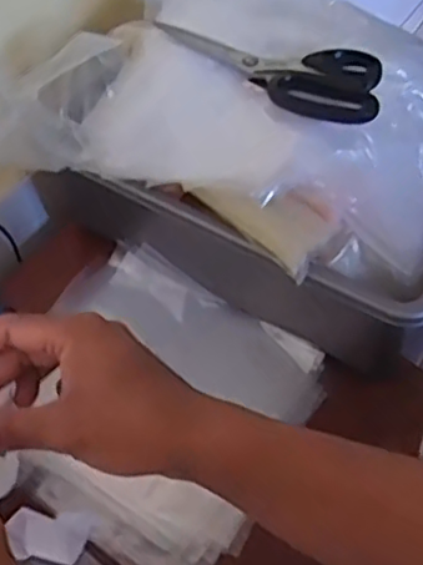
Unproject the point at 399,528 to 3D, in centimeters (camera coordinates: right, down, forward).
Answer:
(9.0, 11.6, 37.8)

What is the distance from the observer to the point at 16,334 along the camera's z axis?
42.8 cm

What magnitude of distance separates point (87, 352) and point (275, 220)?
203mm

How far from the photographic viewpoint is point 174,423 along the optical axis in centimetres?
39.7

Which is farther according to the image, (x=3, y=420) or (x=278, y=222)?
(x=278, y=222)

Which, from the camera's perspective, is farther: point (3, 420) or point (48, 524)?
point (48, 524)

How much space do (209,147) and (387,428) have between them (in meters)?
0.262

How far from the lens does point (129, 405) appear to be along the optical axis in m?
0.398

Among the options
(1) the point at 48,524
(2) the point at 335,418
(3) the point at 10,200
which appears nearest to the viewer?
(1) the point at 48,524

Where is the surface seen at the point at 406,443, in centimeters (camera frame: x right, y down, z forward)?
(15.2, 12.5, 61.7)

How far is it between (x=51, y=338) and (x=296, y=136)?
250 mm

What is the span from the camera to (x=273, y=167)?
56.9 centimetres

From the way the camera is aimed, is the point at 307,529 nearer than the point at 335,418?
Yes

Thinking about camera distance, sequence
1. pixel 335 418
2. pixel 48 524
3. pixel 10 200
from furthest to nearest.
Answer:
pixel 10 200, pixel 335 418, pixel 48 524

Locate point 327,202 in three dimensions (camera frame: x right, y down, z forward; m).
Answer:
(0.084, -0.059, 0.560)

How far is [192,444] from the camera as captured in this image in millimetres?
397

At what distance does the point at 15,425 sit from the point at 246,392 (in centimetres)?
26.6

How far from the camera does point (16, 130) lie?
0.639 m

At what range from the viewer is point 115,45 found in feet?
2.069

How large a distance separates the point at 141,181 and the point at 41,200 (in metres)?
0.209

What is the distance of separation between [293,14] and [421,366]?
0.341m

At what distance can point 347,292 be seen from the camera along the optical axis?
545 mm

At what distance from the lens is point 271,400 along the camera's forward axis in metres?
0.642
